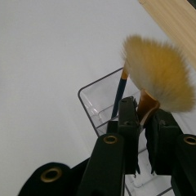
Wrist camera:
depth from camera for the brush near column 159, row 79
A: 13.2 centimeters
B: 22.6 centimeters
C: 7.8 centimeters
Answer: C
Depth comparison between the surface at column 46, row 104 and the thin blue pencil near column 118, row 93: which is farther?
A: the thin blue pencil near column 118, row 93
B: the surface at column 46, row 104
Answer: B
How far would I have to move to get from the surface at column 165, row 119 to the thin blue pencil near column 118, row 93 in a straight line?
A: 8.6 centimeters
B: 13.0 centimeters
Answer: B
